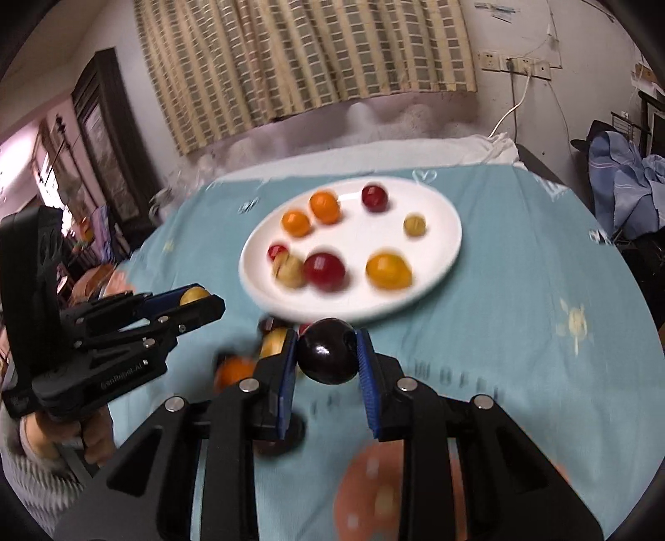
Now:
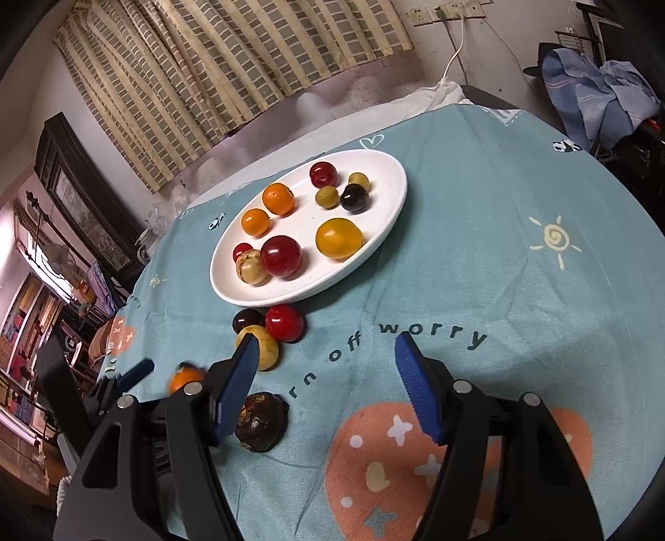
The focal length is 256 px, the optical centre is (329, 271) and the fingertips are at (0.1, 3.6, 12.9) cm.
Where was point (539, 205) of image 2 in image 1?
[568, 290]
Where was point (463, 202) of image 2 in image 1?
[506, 267]
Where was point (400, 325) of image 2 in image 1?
[433, 367]
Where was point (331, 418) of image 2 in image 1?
[352, 440]
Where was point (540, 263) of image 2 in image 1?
[559, 342]
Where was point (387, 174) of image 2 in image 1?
[443, 220]
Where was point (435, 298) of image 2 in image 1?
[467, 349]
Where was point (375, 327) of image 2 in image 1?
[409, 364]
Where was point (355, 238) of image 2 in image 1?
[406, 277]
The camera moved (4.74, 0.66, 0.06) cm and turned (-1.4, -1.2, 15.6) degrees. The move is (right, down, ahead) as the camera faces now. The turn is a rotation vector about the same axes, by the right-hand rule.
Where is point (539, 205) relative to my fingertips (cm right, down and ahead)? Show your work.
Same point in image 1: (568, 290)
Lens distortion: too large to triangulate
Depth ≈ 14.8 cm
Right of the camera ≈ 16.8 cm
Down from the camera ≈ -5.3 cm
Offset = (right, down, depth) - fingertips = (16.8, -5.3, 14.8) - (0.1, 3.6, 12.9) = (16.7, -8.9, 1.9) cm
Is that point where the fingertips would close? no
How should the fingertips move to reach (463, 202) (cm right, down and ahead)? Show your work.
Same point in image 1: (506, 267)
Lens distortion: too large to triangulate
Depth ≈ 20.0 cm
Right of the camera ≈ 12.0 cm
Down from the camera ≈ -6.2 cm
Offset = (right, down, depth) - fingertips = (12.0, -6.2, 20.0) - (0.1, 3.6, 12.9) = (11.9, -9.8, 7.1) cm
Is that point where the fingertips would close? no
